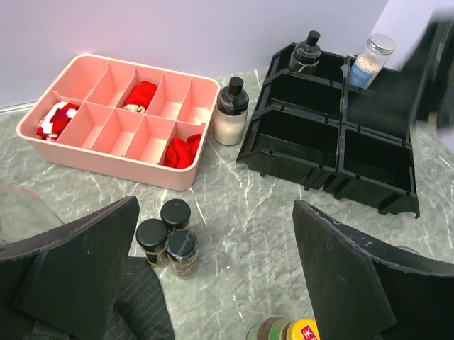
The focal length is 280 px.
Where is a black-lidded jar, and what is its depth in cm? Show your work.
Location: (152, 233)
Edges: (138, 244), (165, 242)
Apparent size = sqrt((165 - 138)^2 + (244 - 242)^2) = 27 px
True size: about 3.4 cm
Depth = focal length * true size / apparent size = 280 * 3.4 / 27 = 35.3 cm
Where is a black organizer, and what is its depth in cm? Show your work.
Location: (308, 138)
Edges: (258, 100), (411, 149)
Apparent size = sqrt((411 - 258)^2 + (149 - 100)^2) = 161 px
True size: about 31.7 cm
Depth = focal length * true size / apparent size = 280 * 31.7 / 161 = 55.1 cm
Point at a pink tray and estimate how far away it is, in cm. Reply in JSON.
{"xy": [108, 139], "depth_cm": 51.9}
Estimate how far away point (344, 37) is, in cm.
76.5
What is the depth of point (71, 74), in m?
0.551
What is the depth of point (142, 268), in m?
0.420
